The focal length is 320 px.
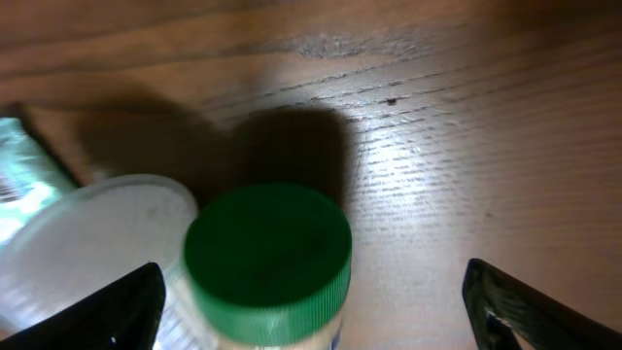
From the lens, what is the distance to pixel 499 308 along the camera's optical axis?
83 mm

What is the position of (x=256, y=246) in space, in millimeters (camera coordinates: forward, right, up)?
(118, -19, -27)

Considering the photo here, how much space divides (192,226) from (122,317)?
0.190 feet

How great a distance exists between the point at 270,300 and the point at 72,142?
0.458 feet

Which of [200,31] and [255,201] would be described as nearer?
[200,31]

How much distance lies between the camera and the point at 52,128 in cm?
16.0

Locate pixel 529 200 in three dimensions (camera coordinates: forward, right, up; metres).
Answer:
(0.132, 0.093, -0.011)

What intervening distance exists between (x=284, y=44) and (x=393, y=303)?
0.536 ft

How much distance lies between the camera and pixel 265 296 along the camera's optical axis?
0.103 metres

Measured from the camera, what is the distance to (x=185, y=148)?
151 millimetres

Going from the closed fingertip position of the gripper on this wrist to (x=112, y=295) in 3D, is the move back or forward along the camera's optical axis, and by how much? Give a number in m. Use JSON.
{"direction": "back", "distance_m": 0.023}

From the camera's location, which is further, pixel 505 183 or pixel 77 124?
pixel 77 124

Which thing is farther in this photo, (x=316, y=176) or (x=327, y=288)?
(x=316, y=176)

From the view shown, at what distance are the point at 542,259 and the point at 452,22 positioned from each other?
0.402 feet

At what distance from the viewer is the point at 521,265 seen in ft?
0.509

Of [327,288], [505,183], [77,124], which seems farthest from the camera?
[77,124]

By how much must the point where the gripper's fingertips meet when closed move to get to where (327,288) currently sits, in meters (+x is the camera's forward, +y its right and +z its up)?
(0.010, 0.007, -0.003)

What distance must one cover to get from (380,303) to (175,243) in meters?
0.131

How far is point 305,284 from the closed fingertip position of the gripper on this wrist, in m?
0.011

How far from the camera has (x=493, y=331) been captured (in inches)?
3.39

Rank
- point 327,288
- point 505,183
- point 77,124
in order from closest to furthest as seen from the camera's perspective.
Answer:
point 327,288, point 505,183, point 77,124

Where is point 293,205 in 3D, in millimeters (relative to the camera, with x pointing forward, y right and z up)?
(134, -6, -14)

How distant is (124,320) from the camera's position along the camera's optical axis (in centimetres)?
7.1

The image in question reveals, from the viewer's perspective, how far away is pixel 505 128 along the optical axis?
0.379 feet

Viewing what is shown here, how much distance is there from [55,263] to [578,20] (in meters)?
0.204

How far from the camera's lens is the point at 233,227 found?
12.5 cm

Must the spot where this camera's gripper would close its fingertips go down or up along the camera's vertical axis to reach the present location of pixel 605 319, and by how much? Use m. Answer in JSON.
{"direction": "down", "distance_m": 0.043}
